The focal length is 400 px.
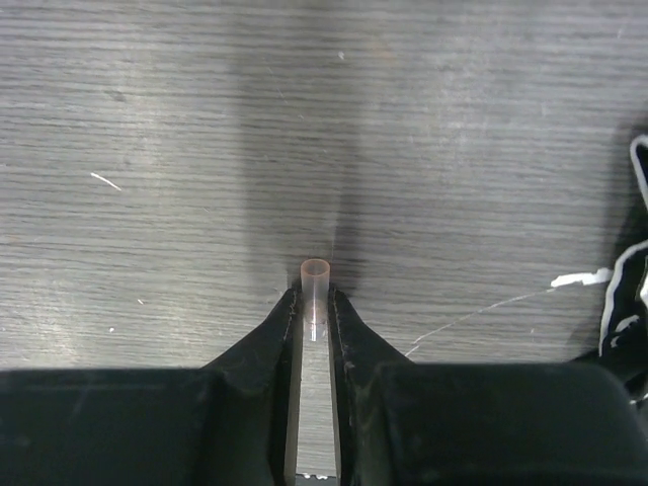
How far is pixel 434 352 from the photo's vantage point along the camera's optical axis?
164 millimetres

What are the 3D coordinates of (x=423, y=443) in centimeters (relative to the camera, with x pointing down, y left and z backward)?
(1.5, -0.8, -3.0)

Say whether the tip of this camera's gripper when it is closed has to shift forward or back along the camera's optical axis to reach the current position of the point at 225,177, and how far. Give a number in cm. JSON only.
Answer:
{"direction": "back", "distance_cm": 2.4}

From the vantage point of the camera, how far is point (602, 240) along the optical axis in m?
0.13

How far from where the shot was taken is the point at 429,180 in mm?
122

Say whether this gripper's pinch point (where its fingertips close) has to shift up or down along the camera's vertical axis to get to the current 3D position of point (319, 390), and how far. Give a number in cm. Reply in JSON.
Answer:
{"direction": "down", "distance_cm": 4.8}

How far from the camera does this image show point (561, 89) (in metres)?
0.10

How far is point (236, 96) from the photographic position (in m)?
0.11

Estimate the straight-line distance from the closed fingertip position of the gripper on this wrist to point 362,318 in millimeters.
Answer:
23

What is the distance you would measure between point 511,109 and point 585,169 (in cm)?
3.1

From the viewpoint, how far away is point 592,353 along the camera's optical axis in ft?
0.52

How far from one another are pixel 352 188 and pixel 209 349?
0.10 meters

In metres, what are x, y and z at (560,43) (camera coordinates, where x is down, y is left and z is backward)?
(-0.052, -0.061, -0.099)

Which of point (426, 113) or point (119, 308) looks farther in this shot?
point (119, 308)

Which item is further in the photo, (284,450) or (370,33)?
(370,33)

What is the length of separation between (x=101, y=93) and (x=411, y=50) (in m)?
0.09

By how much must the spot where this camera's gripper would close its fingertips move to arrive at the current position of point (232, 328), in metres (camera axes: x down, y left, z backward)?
(0.015, 0.033, -0.013)

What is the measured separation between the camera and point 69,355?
178mm

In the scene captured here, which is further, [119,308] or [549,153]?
[119,308]

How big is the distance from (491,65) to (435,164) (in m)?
0.03

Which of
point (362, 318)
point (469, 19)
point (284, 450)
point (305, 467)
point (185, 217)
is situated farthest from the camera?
point (305, 467)

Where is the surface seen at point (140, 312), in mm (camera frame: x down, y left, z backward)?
(26, 72, -160)

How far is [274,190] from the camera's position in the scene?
127 millimetres

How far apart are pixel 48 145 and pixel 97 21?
43 mm

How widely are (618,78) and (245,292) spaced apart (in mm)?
131

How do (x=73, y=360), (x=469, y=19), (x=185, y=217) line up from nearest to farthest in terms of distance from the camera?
(x=469, y=19)
(x=185, y=217)
(x=73, y=360)

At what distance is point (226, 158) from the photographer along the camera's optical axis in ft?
0.40
